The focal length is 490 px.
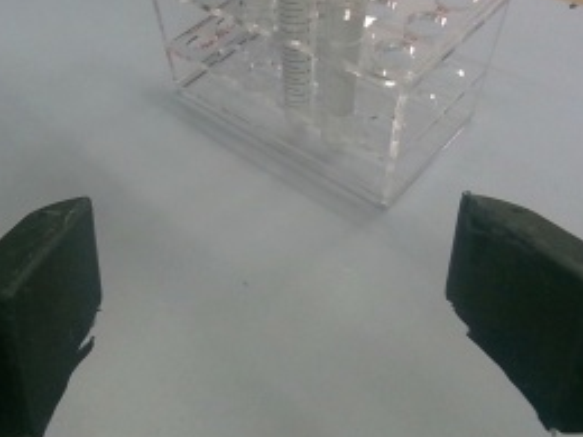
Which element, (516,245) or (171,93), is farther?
(171,93)

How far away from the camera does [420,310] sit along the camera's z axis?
205 mm

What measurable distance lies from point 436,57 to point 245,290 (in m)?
0.12

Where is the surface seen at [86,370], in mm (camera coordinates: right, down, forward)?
(-84, 63, 190)

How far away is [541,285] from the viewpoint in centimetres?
8.3

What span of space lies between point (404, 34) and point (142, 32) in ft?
0.70

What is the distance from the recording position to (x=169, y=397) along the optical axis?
0.602 feet

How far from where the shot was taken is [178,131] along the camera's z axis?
27.7cm

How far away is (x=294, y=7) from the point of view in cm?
20.4

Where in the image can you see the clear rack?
(337, 63)

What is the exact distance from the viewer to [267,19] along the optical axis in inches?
8.65

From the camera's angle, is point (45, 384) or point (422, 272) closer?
point (45, 384)

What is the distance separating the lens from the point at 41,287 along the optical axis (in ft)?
0.24

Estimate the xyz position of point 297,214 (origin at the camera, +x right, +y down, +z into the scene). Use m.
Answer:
(0.002, -0.002, 0.237)

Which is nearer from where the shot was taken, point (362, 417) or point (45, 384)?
point (45, 384)

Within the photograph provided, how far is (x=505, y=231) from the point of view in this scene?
0.296 ft

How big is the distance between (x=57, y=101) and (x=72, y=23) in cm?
9.2

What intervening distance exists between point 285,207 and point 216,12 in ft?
0.32
